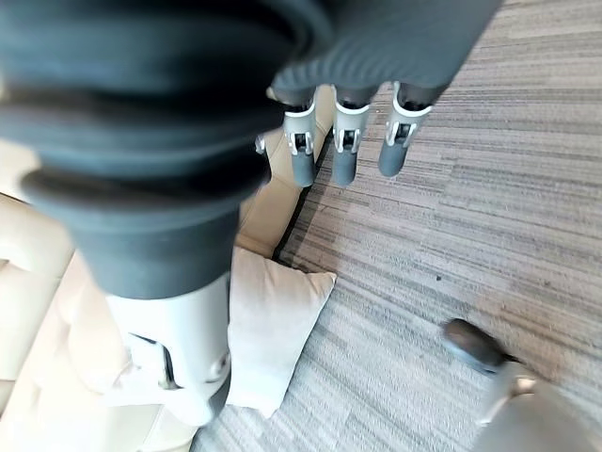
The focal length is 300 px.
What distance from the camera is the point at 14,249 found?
2.889 feet

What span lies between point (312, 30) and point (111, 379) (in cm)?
69.8

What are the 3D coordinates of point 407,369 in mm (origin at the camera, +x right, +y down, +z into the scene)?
(241, 258, 594)

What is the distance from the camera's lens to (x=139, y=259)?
0.063m

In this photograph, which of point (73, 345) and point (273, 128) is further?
point (73, 345)

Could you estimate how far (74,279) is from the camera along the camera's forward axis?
741 millimetres

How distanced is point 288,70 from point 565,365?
24.50 inches

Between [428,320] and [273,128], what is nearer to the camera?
[273,128]

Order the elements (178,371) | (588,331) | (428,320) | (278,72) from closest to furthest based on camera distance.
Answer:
(278,72) < (178,371) < (588,331) < (428,320)

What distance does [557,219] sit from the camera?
502 millimetres

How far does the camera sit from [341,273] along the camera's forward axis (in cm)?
72.1

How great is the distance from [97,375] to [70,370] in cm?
8.1

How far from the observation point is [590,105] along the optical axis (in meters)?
0.506

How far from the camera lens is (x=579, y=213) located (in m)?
0.486

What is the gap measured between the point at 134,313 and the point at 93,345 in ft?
2.135

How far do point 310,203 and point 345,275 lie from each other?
23.7 centimetres

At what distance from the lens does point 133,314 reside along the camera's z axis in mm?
76

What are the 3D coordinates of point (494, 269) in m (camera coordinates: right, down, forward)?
(0.376, 0.054, 0.541)

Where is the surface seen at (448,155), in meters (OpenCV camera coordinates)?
(0.343, -0.179, 0.635)

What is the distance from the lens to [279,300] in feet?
2.178

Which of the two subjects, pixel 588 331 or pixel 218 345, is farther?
pixel 588 331

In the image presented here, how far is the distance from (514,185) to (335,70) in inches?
24.75

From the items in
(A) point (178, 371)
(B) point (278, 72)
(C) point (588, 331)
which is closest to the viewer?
(B) point (278, 72)
